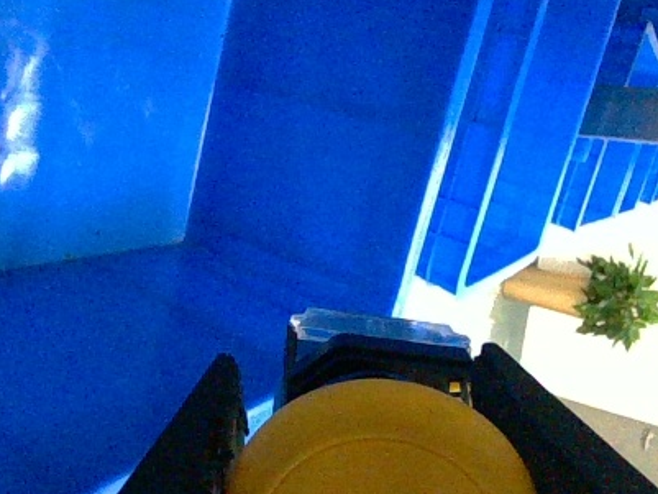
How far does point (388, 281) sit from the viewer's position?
43.5 centimetres

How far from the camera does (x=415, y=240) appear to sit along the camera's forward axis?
1.396ft

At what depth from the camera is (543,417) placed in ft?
0.270

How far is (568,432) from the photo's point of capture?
0.080 meters

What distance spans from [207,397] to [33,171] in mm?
318

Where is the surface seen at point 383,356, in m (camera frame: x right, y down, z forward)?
(0.008, 0.016, 0.098)

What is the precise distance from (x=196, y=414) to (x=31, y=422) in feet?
0.643

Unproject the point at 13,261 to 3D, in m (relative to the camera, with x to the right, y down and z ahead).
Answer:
(-0.180, 0.009, 0.363)

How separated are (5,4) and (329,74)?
0.197 metres

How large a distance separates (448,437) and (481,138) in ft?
1.738

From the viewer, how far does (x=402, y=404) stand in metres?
0.078

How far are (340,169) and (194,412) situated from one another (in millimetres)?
362

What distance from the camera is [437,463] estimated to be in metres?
0.075

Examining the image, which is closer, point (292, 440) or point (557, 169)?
point (292, 440)

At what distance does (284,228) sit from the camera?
459mm

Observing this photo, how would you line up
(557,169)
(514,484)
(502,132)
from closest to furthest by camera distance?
(514,484), (502,132), (557,169)

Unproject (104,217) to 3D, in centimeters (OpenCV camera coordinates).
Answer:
(-14.4, -1.9, 41.1)

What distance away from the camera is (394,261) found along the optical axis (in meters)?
0.430

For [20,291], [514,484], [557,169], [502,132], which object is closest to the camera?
[514,484]

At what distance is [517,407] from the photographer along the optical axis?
0.274ft

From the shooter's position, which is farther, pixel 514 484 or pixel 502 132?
pixel 502 132

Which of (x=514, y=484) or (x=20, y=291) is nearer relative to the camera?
(x=514, y=484)

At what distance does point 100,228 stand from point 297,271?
13.7cm
